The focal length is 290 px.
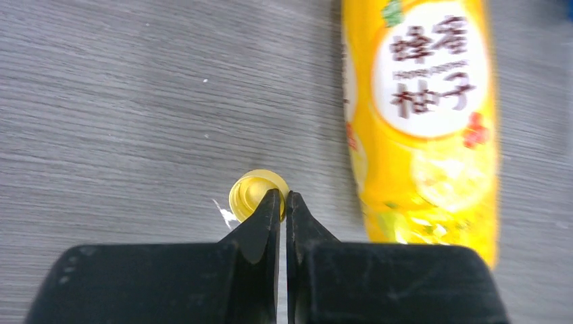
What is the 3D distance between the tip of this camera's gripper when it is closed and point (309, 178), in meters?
0.041

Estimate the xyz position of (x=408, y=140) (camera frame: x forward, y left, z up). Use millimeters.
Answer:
(128, -54, 10)

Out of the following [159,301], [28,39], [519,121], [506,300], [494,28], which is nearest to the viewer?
[159,301]

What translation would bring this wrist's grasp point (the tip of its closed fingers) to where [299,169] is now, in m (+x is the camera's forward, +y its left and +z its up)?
(0.033, -0.011, 0.014)

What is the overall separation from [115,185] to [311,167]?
11.6 centimetres

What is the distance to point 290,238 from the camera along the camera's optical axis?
8.8 cm

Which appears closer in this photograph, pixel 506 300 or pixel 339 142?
pixel 339 142

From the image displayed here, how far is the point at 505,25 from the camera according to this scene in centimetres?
17.4

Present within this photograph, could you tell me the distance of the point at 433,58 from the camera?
0.116 meters

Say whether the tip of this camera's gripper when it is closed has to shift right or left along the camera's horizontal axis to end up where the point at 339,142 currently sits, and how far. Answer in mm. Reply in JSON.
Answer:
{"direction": "right", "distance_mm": 36}

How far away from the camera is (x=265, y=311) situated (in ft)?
0.212

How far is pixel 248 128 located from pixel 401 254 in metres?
0.142

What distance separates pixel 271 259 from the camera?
0.074 metres

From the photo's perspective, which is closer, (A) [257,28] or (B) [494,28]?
(A) [257,28]

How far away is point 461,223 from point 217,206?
0.133 m

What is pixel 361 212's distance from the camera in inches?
7.92

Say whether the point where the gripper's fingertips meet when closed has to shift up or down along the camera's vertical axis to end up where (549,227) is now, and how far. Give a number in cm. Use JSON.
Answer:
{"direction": "down", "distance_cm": 3.5}

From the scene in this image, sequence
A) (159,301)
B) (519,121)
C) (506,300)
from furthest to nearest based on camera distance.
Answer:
(506,300) → (519,121) → (159,301)

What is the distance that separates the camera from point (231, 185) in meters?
0.178

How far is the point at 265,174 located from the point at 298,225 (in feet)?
0.180

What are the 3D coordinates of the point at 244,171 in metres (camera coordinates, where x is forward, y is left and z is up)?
(0.177, 0.025, -0.005)

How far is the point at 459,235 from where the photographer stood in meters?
0.139

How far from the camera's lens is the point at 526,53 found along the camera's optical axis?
182mm

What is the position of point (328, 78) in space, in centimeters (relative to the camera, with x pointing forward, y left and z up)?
(16.6, -2.4, 4.8)

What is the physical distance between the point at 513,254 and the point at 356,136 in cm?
20.1

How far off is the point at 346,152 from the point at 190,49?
10.7cm

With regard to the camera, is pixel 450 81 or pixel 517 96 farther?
pixel 517 96
